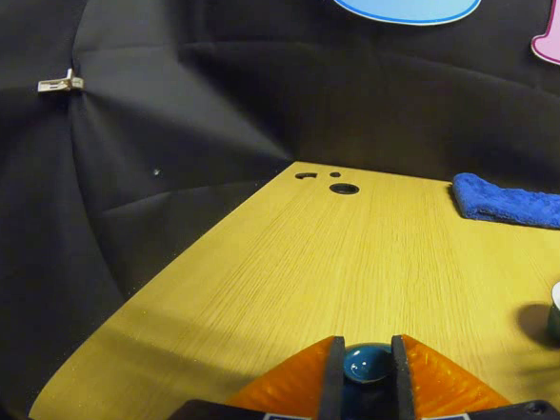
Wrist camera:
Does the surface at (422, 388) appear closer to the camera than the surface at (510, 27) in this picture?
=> yes
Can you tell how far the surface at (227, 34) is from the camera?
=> About 20.1 in from the camera.
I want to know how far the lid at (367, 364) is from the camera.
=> Roughly 4.6 in.
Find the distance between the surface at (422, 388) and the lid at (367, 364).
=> I get 1.4 in.
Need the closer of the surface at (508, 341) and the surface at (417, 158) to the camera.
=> The surface at (508, 341) is the nearer one.
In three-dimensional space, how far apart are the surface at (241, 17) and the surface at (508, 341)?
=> Somewhere around 27.1 in.
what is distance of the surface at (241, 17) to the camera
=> 19.0 in, roughly.
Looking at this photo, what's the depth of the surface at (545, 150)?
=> The camera is 16.7 in from the surface at (545, 150).
